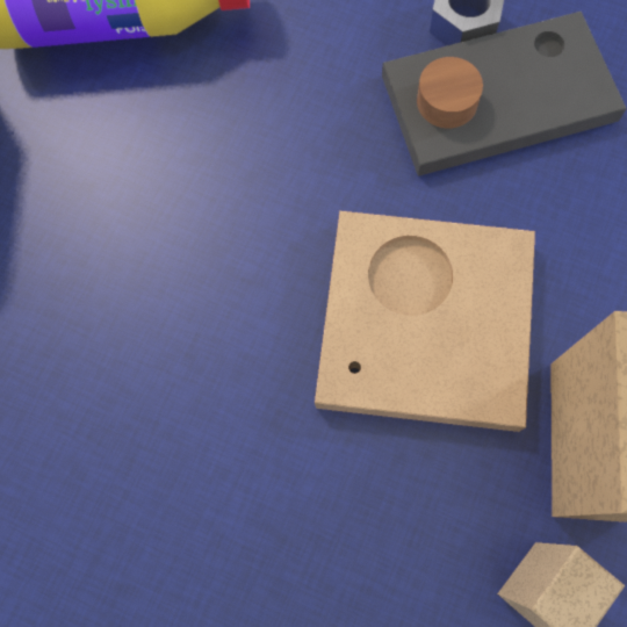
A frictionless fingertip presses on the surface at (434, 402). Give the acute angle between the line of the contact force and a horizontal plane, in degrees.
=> 90°
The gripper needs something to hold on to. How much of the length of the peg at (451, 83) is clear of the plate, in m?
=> 0.014 m
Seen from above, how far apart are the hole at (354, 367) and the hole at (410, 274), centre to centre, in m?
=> 0.047 m
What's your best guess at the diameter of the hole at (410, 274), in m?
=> 0.036 m
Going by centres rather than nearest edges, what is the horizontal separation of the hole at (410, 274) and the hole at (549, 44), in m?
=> 0.136 m
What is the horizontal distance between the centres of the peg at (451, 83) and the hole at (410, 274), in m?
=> 0.088 m
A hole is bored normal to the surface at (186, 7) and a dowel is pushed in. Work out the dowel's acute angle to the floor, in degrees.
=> 8°
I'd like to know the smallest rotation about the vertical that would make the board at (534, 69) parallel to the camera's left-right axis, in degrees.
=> 16°
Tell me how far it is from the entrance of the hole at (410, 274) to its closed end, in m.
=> 0.005 m
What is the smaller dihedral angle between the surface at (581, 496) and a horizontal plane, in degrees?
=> 90°
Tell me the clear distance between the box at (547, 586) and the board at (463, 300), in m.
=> 0.044 m
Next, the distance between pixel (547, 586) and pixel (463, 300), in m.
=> 0.120 m
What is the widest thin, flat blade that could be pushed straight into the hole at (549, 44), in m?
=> 0.015 m
